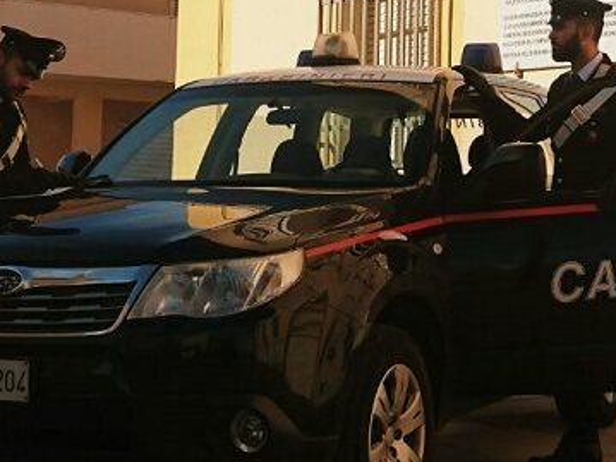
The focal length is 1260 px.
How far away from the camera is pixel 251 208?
414 centimetres

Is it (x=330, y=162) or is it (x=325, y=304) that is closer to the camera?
(x=325, y=304)

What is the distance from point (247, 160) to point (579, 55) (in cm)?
148

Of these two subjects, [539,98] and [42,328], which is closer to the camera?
[42,328]

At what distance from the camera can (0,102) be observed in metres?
5.53

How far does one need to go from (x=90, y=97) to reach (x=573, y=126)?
20.4 metres

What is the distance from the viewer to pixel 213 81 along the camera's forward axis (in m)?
5.63

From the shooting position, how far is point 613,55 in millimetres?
8014

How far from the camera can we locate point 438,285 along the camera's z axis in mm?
4408

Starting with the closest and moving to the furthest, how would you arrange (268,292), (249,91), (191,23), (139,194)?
1. (268,292)
2. (139,194)
3. (249,91)
4. (191,23)

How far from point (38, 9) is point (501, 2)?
14.8 m

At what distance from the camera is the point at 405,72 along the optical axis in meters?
5.25

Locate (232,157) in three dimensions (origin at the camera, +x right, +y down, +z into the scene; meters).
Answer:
(-0.31, -0.30, 5.21)

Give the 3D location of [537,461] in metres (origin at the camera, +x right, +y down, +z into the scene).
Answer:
(1.02, 1.02, 5.55)

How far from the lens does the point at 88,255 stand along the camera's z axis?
3.74m

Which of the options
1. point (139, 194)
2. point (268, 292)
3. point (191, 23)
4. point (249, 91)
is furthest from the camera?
point (191, 23)

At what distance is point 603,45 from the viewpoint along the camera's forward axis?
26.5ft

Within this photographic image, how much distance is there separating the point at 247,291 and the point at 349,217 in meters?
0.56

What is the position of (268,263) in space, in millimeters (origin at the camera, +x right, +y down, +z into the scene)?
(-115, 96, 3723)

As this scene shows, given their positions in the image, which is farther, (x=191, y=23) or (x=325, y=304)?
(x=191, y=23)

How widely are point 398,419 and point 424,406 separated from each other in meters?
0.16

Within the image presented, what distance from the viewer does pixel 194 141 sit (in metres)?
5.32

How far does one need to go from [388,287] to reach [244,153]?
1348 mm
